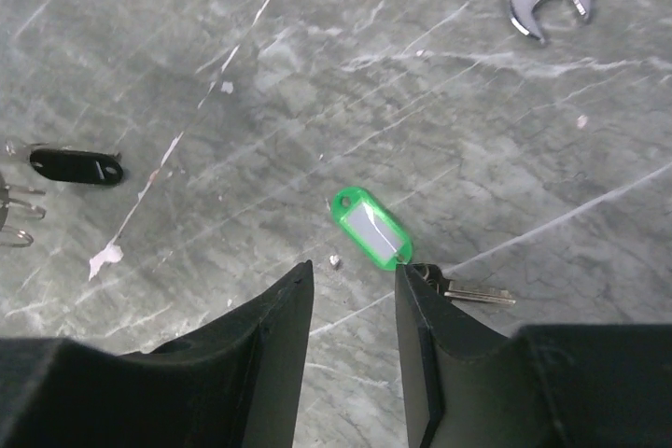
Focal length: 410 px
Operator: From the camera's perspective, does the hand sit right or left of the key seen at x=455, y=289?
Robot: left
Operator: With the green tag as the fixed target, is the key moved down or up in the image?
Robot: up
